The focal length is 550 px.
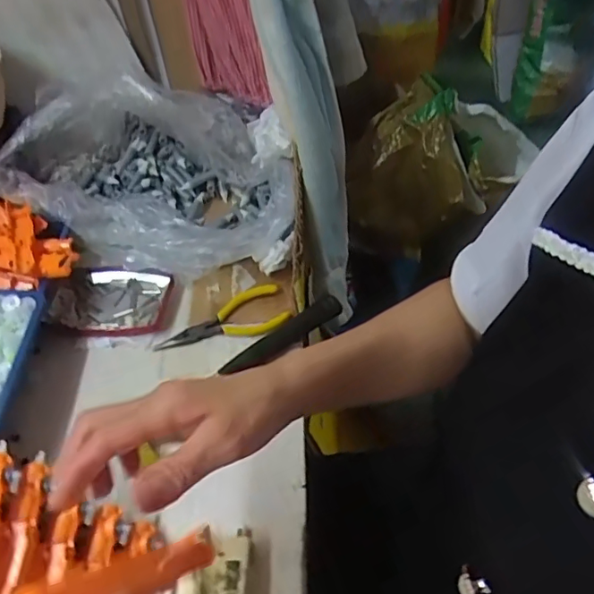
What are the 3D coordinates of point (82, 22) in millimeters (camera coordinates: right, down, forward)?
(-236, -302, 605)

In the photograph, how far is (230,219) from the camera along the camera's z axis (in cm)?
60.2

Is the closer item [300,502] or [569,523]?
[300,502]

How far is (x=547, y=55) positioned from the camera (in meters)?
1.688

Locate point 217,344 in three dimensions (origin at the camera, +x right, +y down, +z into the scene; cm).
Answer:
(-7.3, 4.4, 50.6)

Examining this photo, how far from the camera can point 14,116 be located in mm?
675

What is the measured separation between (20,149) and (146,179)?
130 millimetres

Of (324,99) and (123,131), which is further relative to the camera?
(123,131)

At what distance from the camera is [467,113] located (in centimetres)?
99.3

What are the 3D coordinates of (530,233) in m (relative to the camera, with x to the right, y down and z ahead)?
(0.118, -0.032, 0.278)

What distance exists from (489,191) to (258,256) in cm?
54.8

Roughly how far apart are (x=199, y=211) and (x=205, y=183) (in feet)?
0.106

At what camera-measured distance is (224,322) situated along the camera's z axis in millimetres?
521

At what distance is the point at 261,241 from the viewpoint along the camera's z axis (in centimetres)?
53.7

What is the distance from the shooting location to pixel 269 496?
416mm

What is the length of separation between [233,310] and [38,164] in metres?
0.286

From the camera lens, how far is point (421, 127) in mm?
967

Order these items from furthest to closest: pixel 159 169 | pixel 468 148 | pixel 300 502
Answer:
pixel 468 148
pixel 159 169
pixel 300 502

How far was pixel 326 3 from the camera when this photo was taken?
1.655 feet

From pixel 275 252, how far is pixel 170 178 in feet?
0.591

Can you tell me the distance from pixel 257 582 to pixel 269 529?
0.121ft

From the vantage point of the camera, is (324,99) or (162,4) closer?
(324,99)

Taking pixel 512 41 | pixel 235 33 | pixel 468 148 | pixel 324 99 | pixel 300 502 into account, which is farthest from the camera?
pixel 512 41
